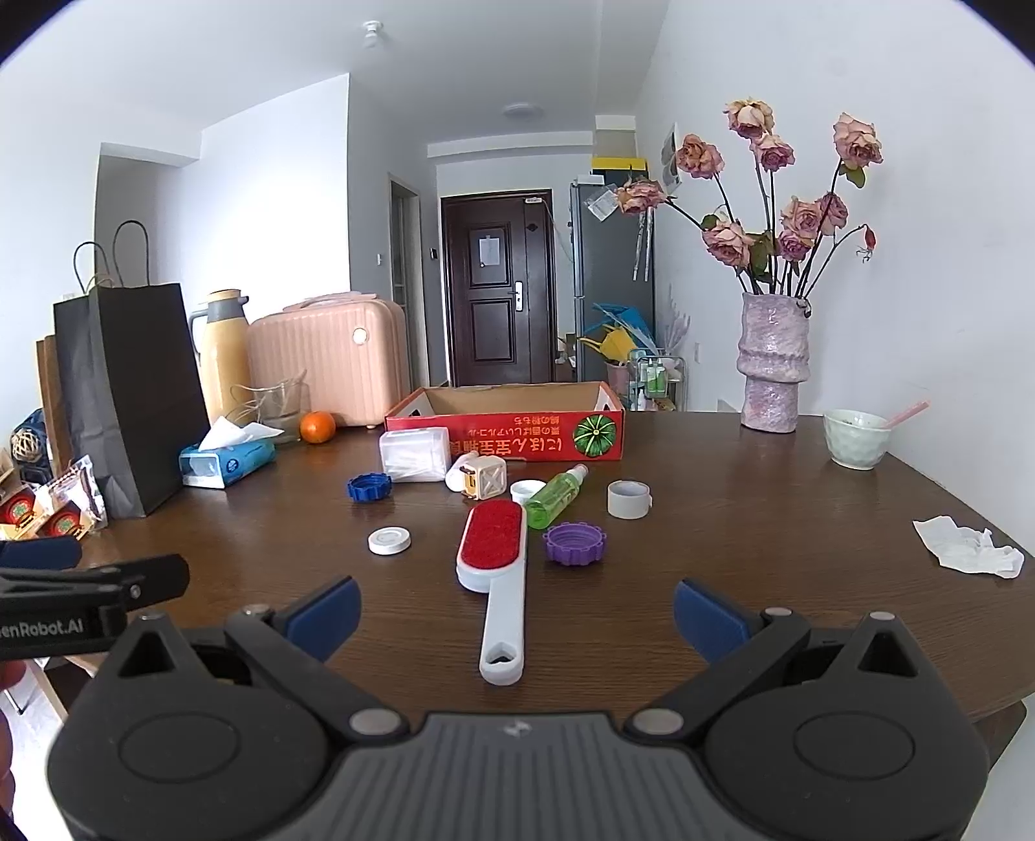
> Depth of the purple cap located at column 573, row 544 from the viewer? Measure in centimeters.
Roughly 40.4 cm.
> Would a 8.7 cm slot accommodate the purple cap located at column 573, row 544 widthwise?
Yes.
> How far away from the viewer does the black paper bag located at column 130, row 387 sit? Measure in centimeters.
Estimated at 49.6 cm.
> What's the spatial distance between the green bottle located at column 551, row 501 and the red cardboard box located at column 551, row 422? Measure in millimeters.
That's roughly 184 mm.
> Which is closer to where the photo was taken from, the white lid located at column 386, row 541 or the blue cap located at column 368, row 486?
The closer one is the white lid.
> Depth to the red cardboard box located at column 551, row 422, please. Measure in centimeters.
63.1 cm from the camera.
